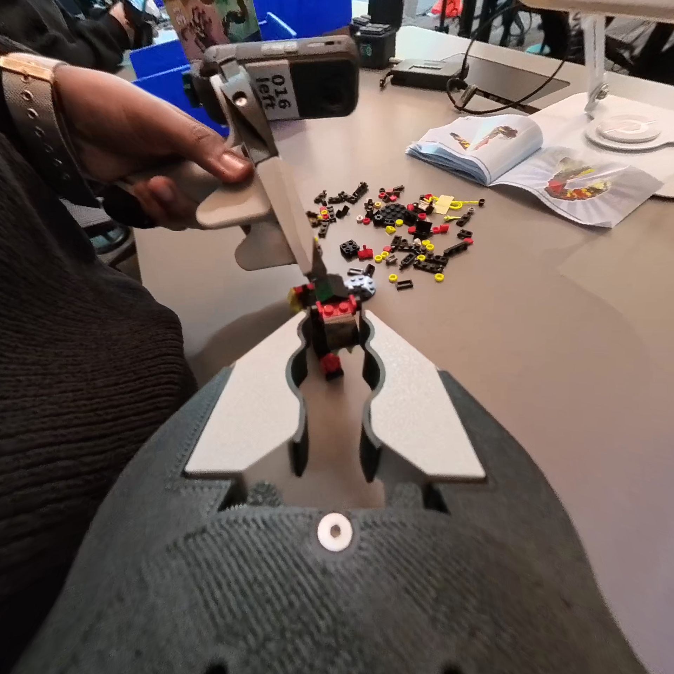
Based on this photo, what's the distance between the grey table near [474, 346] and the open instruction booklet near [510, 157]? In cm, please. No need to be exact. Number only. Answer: 27
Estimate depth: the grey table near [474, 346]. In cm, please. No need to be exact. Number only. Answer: 23
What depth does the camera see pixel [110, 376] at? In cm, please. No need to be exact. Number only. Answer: 15
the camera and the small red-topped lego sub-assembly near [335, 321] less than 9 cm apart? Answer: Nope.
